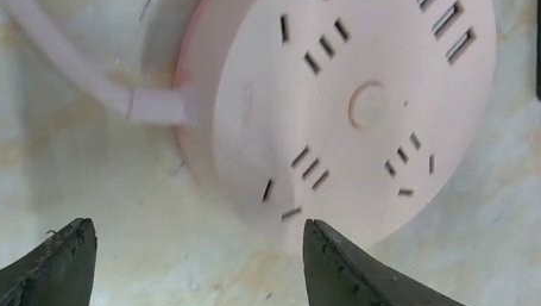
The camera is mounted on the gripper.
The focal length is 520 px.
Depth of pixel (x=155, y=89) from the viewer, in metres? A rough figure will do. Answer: The camera is 0.15 metres from pixel (x=155, y=89).
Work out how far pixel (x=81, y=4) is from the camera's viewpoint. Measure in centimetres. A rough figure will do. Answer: Pixel (x=81, y=4) sits about 14 centimetres away.
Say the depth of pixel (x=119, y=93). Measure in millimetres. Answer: Maybe 151 millimetres.
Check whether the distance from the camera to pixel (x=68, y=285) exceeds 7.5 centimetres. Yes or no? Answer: Yes.
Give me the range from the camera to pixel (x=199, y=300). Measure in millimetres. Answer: Depth: 198 millimetres.
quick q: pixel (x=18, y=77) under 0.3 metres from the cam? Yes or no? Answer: Yes.
